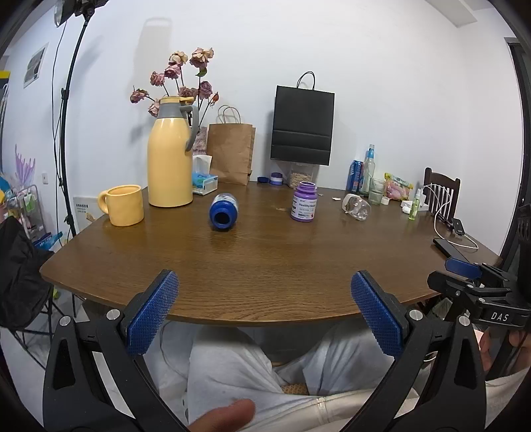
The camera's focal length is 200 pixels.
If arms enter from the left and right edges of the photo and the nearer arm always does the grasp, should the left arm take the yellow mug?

yes

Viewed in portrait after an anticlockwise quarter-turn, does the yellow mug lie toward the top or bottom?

bottom

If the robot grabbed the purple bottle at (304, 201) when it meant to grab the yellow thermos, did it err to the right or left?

right

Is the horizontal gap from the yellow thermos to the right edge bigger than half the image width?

yes

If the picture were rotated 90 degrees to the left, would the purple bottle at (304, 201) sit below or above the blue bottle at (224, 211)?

above

